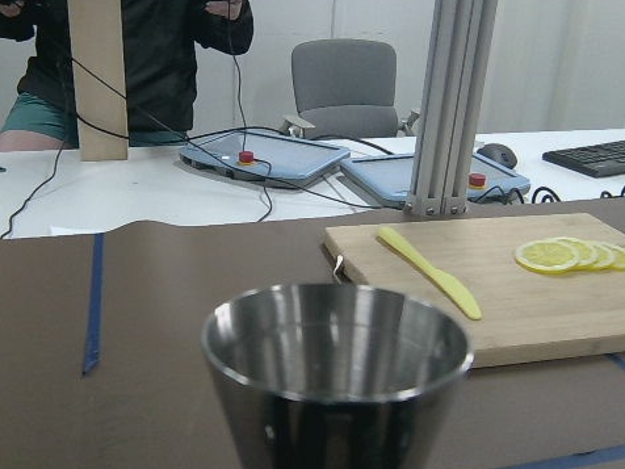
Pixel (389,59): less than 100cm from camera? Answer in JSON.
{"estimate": false}
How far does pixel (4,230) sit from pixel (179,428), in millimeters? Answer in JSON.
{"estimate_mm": 637}
